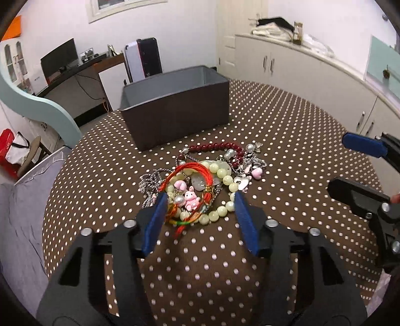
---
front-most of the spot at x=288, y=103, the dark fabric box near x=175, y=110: the dark fabric box near x=175, y=110
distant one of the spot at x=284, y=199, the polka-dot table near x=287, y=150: the polka-dot table near x=287, y=150
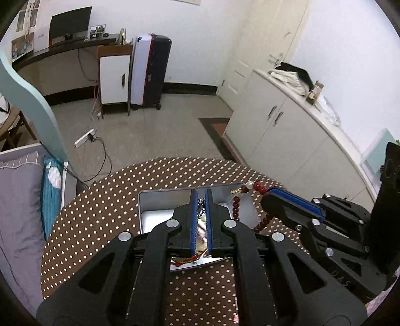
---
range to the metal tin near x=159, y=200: 185 mm
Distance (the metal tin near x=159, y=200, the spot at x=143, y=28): 1916 mm
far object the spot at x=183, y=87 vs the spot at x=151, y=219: the spot at x=183, y=87
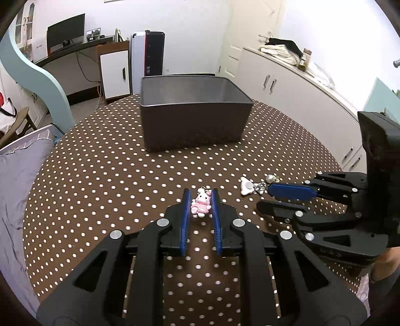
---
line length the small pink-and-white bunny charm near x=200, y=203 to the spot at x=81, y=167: 155 mm
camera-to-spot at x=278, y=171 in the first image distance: 163 mm
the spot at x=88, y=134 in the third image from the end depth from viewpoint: 245 mm
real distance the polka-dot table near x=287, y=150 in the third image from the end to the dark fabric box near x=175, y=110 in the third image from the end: 153 mm
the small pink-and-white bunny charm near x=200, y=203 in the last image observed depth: 122 mm
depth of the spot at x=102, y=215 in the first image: 139 mm
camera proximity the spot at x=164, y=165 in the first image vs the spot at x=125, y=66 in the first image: the spot at x=164, y=165 in the first image
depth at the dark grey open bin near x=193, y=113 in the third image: 165 mm
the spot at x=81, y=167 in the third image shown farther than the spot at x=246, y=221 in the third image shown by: 75 mm
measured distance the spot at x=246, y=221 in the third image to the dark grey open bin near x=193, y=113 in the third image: 124 mm
